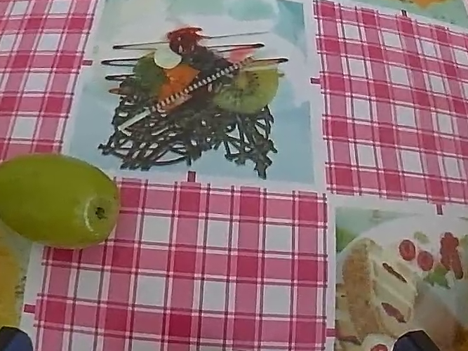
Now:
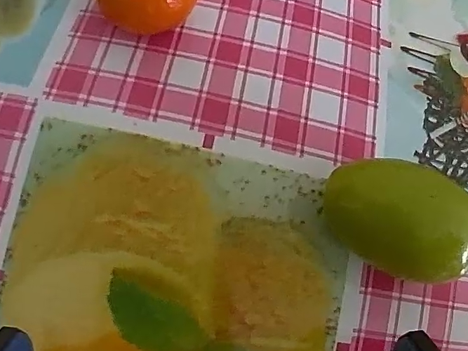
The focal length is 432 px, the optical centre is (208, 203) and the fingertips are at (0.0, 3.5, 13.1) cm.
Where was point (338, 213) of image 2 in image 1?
out of view
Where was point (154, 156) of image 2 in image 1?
out of view
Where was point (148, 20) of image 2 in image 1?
out of view
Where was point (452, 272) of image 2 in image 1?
[87, 239]
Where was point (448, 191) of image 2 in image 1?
[63, 169]
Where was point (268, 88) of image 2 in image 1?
out of view
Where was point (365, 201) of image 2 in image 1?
out of view
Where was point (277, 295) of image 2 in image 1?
out of view
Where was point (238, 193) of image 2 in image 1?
out of view
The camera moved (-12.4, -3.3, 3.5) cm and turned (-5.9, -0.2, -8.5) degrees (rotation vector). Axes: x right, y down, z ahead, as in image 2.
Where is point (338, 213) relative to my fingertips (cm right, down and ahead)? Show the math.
Match in image 1: out of view, so can't triangulate
Estimated depth ≈ 12.3 cm
Right of the camera = (x - centre x) * depth / focal length = (338 - 208) * 12.3 / 432 = 3.7 cm
Down from the camera = (y - centre y) * depth / focal length = (213 - 203) * 12.3 / 432 = 0.3 cm
From the fingertips = (right, down, depth) - fingertips = (3.7, 0.3, 12.3) - (0.0, 3.5, 13.1) = (3.7, -3.2, -0.8) cm
If I closed now, would that point be between the fingertips? no
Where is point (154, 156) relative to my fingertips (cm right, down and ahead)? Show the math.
Match in image 1: out of view, so can't triangulate
Estimated depth ≈ 14.1 cm
Right of the camera = (x - centre x) * depth / focal length = (154 - 208) * 14.1 / 432 = -1.8 cm
Down from the camera = (y - centre y) * depth / focal length = (156 - 203) * 14.1 / 432 = -1.5 cm
From the fingertips = (right, down, depth) - fingertips = (-1.8, -1.5, 14.1) - (0.0, 3.5, 13.1) = (-1.8, -5.0, 1.0) cm
If I closed now, would that point be between the fingertips? no
